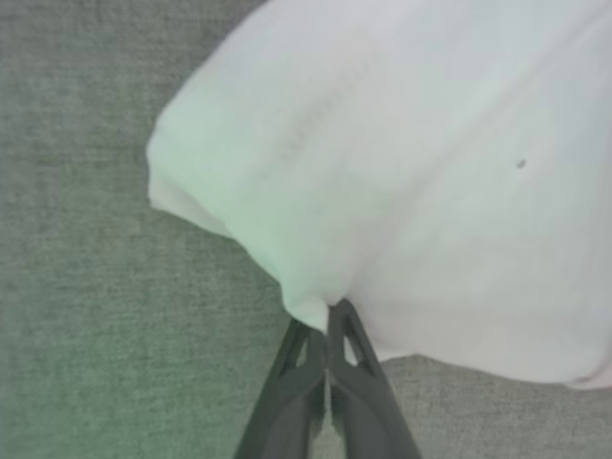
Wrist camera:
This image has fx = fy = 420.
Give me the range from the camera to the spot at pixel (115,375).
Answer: Maybe 93 mm.
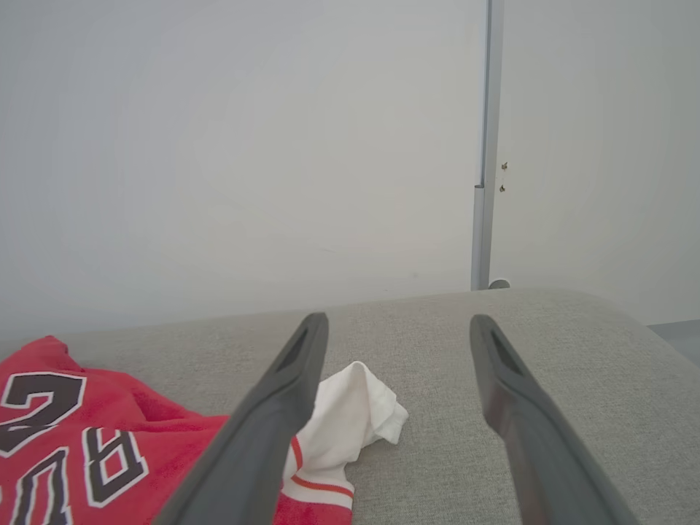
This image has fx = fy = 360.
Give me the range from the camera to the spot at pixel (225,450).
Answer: Maybe 64 mm.
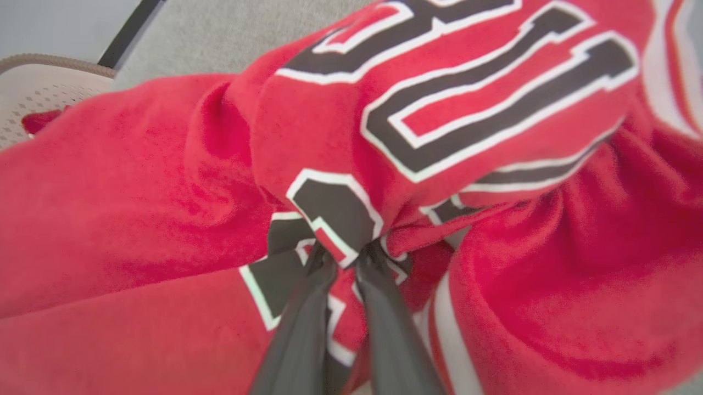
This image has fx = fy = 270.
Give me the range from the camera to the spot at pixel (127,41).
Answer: Maybe 516 mm.
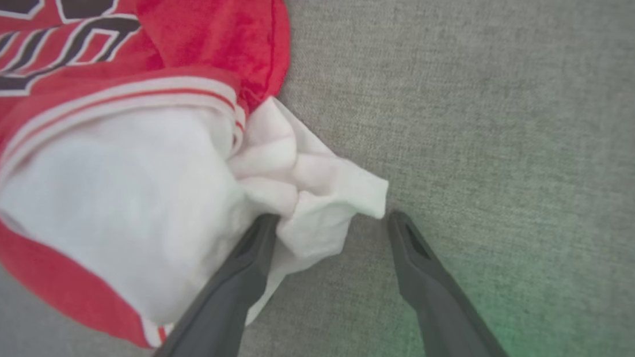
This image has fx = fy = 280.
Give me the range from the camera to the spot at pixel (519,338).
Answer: Maybe 79 mm.
